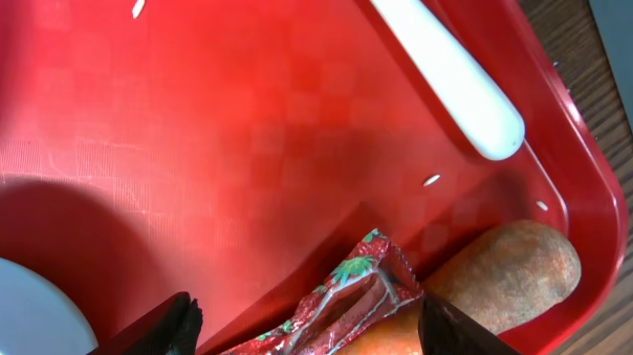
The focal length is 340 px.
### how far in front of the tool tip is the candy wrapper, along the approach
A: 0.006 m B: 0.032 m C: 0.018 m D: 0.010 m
B: 0.032 m

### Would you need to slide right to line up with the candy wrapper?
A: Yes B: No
A: Yes

